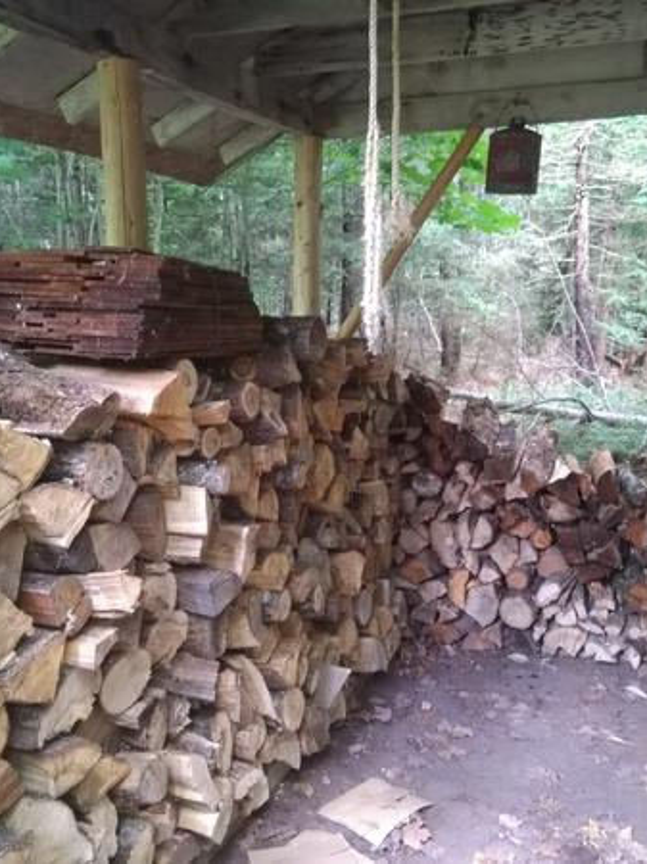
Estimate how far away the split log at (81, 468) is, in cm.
187.3
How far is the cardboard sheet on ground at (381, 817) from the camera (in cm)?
282.2
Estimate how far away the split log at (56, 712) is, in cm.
184.7
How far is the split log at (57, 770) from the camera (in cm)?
183.5
